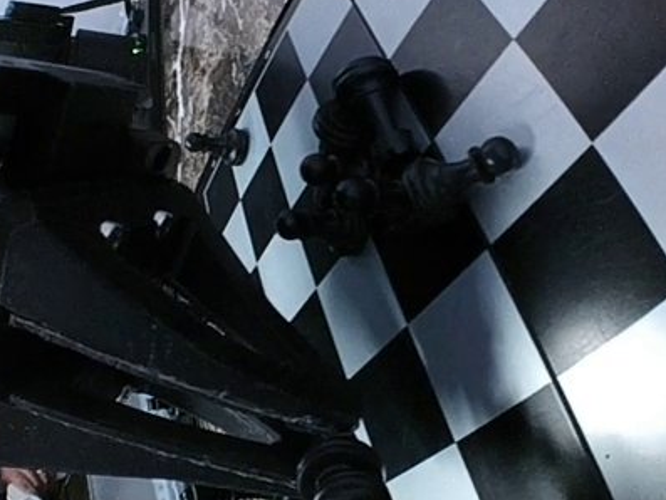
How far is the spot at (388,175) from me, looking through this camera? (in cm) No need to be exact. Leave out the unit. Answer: 13
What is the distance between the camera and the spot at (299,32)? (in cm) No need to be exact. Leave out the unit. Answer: 20
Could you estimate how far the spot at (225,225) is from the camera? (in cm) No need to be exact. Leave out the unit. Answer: 24
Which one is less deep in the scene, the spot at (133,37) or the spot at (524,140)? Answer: spot at (524,140)
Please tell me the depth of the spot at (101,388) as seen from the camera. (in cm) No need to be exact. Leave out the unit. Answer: 12
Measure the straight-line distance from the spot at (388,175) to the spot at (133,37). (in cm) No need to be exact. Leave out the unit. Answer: 39
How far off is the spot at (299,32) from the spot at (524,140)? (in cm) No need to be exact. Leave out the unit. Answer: 11
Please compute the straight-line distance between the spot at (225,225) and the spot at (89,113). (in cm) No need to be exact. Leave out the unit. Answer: 12
